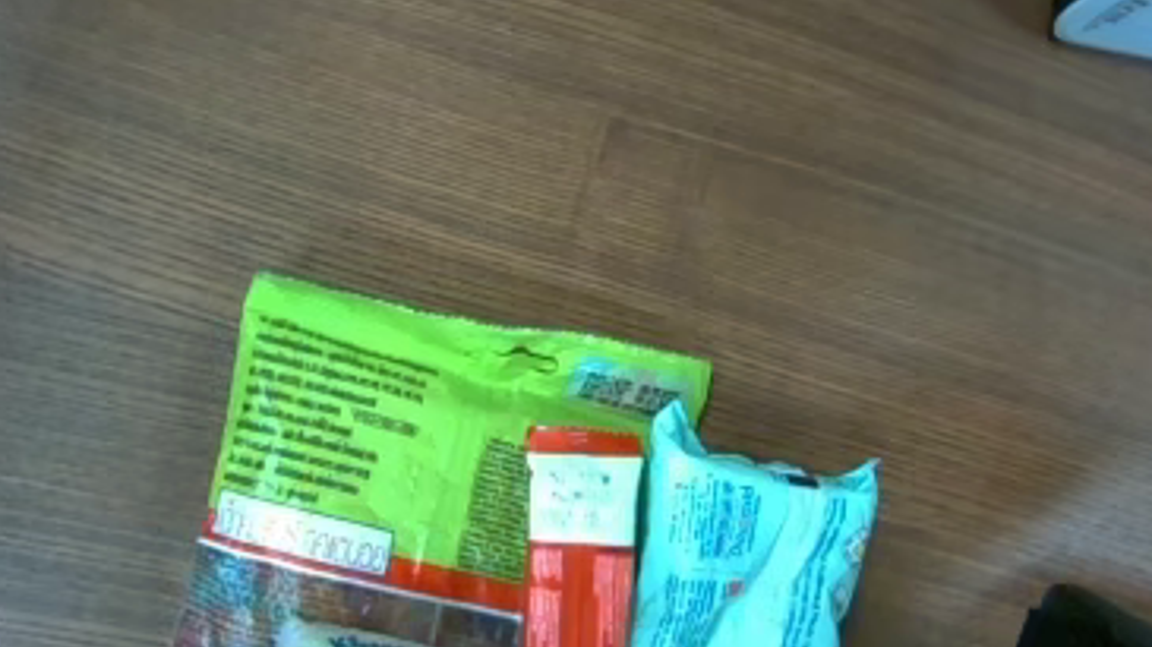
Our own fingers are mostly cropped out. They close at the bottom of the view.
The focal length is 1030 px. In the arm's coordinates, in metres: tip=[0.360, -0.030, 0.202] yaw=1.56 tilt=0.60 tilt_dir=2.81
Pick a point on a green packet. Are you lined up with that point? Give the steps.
Green packet: at (389, 396)
Spot straight below the gripper: (359, 480)
Offset right in the picture ≈ 0.008 m
Offset up in the picture ≈ 0.023 m
Picture right, in the arm's axes = (cos(yaw), sin(yaw)) = (cos(1.56), sin(1.56)) = (0.011, 1.000)
Picture up, in the arm's axes = (-sin(yaw), cos(yaw)) = (-1.000, 0.011)
Move = offset right · picture right + offset up · picture up = 0.008 · (0.011, 1.000) + 0.023 · (-1.000, 0.011) = (-0.023, 0.008) m
Target = tip + move = (0.360, -0.030) + (-0.023, 0.008) = (0.337, -0.022) m
Distance to move = √((-0.023)² + 0.008²) = 0.024 m
Lined up (within 0.02 m)? 0.024 ≥ 0.02, so no
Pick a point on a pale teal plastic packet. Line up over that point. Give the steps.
Pale teal plastic packet: at (752, 528)
Spot straight below the gripper: (359, 480)
Offset right in the picture ≈ 0.109 m
Offset up in the picture ≈ -0.013 m
Picture right, in the arm's axes = (cos(yaw), sin(yaw)) = (cos(1.56), sin(1.56)) = (0.011, 1.000)
Picture up, in the arm's axes = (-sin(yaw), cos(yaw)) = (-1.000, 0.011)
Move = offset right · picture right + offset up · picture up = 0.109 · (0.011, 1.000) + (-0.013) · (-1.000, 0.011) = (0.014, 0.109) m
Target = tip + move = (0.360, -0.030) + (0.014, 0.109) = (0.374, 0.079) m
Distance to move = √(0.014² + 0.109²) = 0.110 m
Already lined up (within 0.02 m)? 0.110 ≥ 0.02, so no
